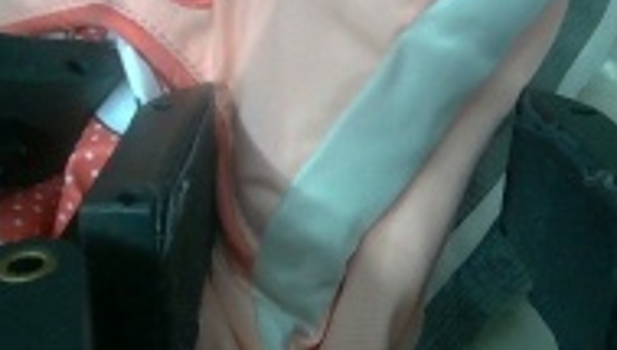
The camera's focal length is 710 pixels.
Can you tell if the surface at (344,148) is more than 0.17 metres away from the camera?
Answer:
no
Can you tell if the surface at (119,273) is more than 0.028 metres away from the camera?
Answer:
yes
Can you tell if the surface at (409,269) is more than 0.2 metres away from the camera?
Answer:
no
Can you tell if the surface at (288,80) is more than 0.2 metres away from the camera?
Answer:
no
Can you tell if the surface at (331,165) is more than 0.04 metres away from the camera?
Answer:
yes
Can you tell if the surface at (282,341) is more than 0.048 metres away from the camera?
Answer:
yes
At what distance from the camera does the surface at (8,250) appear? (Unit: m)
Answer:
approx. 0.065 metres
